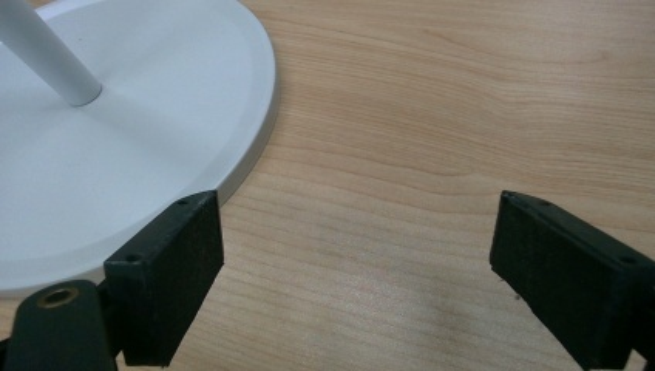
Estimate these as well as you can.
- depth gap point (275, 289) vs point (527, 241): 49 millimetres
- camera depth of point (382, 317): 121 millimetres
- point (19, 155) z-depth: 162 millimetres
- point (580, 184) depth value: 140 millimetres
- camera-to-point (629, 314) distance: 58 millimetres
